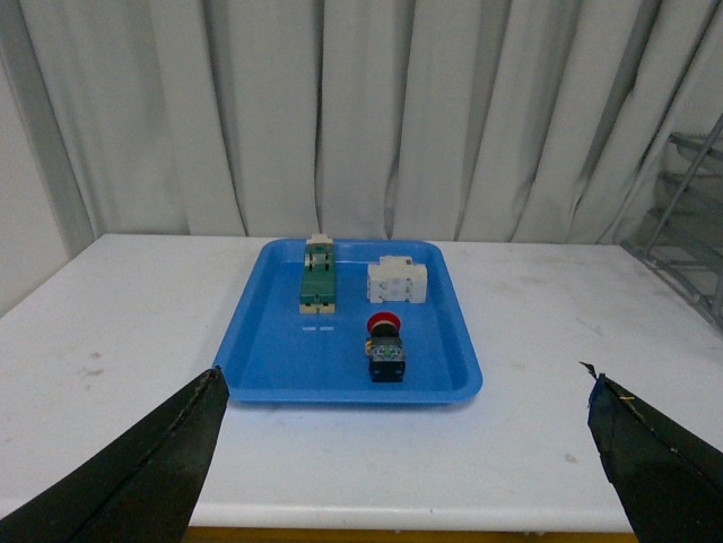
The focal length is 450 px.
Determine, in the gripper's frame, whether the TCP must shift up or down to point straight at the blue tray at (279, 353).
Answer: down
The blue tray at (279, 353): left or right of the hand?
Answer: left
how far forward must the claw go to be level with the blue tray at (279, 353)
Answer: 31.5 centimeters
